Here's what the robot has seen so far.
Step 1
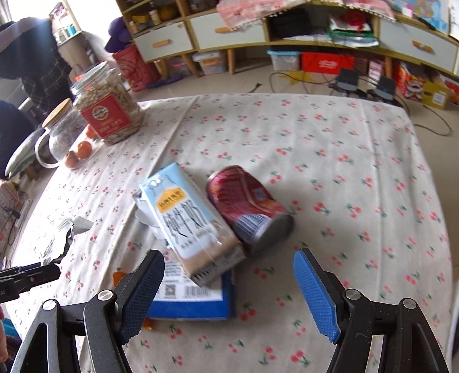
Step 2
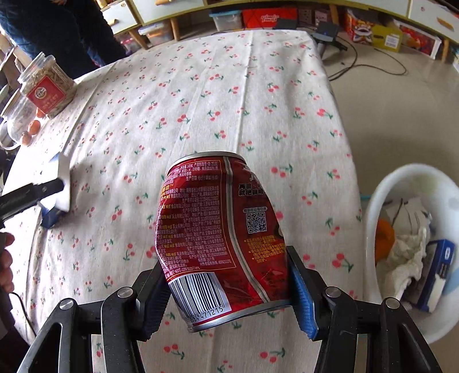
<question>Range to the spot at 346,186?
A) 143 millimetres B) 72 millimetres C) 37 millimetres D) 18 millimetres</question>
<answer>A)</answer>
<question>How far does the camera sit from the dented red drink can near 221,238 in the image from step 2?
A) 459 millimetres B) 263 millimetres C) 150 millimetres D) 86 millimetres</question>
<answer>D)</answer>
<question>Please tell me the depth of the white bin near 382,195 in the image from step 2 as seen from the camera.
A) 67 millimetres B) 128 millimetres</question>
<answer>B)</answer>
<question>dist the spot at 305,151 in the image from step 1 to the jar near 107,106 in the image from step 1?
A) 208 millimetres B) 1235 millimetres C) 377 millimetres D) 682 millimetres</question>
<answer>C)</answer>
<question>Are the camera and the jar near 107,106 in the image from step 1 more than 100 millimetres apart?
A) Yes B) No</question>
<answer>A)</answer>
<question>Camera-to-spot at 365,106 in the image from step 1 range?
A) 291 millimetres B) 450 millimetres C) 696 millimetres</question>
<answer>A)</answer>
